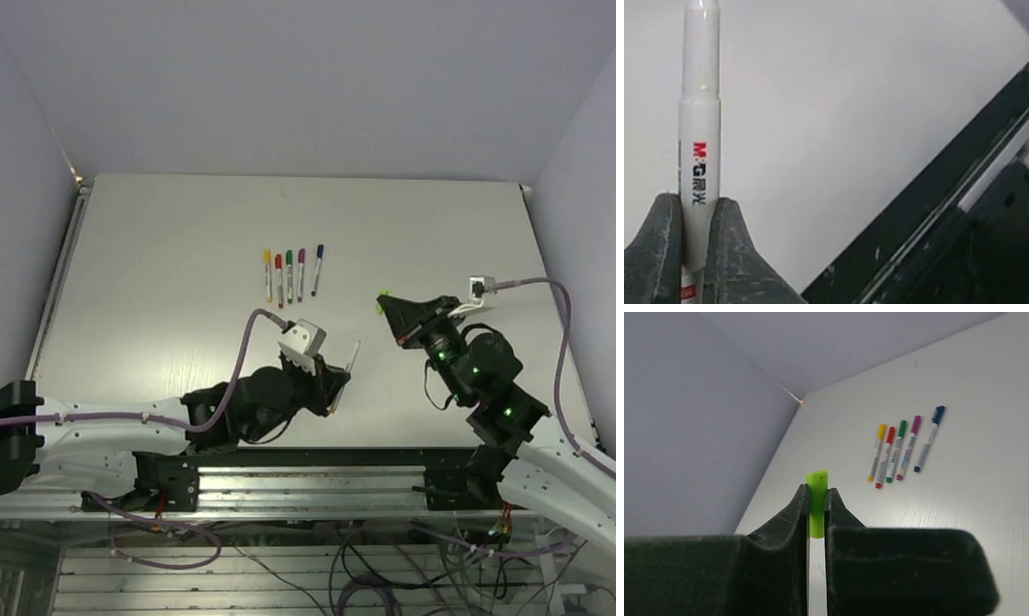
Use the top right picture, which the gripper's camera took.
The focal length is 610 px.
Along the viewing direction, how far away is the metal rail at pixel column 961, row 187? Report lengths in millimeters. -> Roughly 478 mm.
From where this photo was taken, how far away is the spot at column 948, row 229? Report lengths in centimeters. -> It's about 44.5 cm away.
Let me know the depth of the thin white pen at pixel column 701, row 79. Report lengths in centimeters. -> Close to 13.1 cm.
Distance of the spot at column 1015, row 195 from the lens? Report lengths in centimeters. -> Depth: 48.9 cm.
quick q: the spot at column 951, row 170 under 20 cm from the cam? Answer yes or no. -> no
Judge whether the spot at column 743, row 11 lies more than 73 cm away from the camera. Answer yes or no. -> no
